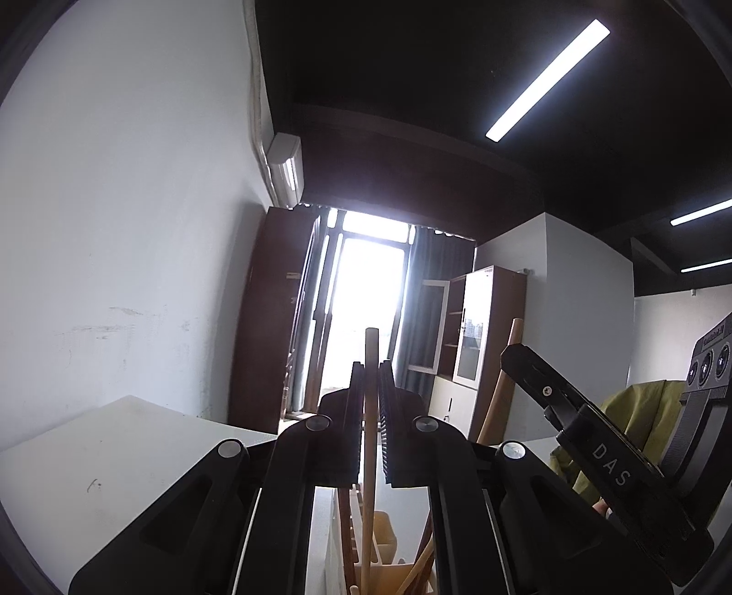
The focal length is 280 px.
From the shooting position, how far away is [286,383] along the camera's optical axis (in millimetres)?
2178

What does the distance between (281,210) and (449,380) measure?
7.140 feet

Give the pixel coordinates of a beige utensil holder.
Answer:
(384, 549)

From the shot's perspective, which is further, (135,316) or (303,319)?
(303,319)

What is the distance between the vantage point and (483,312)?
226.8 cm

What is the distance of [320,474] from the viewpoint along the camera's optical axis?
0.07 metres

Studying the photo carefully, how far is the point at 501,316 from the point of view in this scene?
7.144ft

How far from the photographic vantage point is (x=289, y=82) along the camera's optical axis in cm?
157.6

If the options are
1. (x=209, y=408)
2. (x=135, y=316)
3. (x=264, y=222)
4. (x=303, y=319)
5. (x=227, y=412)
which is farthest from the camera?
(x=303, y=319)

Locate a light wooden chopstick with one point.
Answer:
(368, 458)

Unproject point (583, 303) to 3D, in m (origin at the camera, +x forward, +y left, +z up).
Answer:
(2.030, -1.937, -0.001)

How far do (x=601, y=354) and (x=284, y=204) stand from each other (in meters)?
3.42

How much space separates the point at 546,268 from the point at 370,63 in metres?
2.10

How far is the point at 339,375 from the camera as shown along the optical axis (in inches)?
127.05

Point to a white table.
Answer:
[114,449]

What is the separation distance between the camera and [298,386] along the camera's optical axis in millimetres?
2946

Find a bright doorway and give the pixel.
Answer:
(362, 321)

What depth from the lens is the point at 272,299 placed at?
2074mm

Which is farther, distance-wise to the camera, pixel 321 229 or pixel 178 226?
pixel 321 229

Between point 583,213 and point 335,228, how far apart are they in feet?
9.64

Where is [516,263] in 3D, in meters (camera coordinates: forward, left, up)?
(2.450, -1.402, 0.384)
